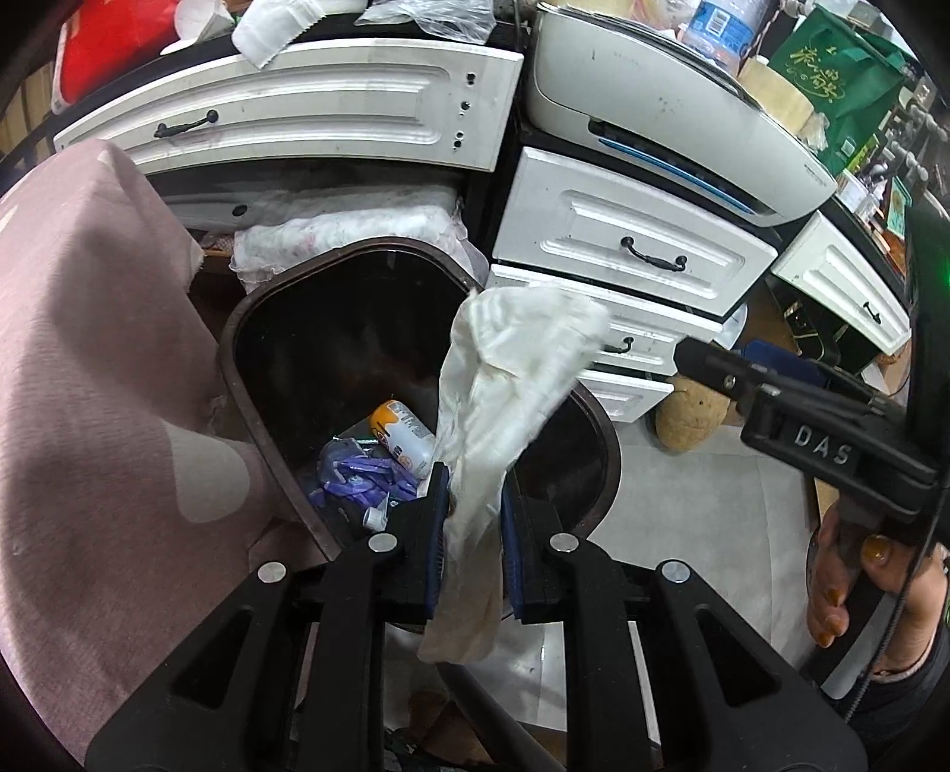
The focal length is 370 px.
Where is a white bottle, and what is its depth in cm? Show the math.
Position in the image: (401, 436)
Endpoints: (391, 453), (424, 425)
Size in the image = √((424 - 391)² + (453 - 425)²) = 43 px
Physical size ≈ 6.0 cm
Distance from the camera = focal length × physical size / size in the image = 370 × 6.0 / 43 = 51.6 cm
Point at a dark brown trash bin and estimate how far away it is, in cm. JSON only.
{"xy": [237, 332], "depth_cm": 23.4}
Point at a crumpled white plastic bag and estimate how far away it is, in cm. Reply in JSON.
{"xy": [510, 380], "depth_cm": 10.8}
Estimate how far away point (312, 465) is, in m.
0.447
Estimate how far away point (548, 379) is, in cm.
10.5
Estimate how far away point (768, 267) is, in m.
0.426
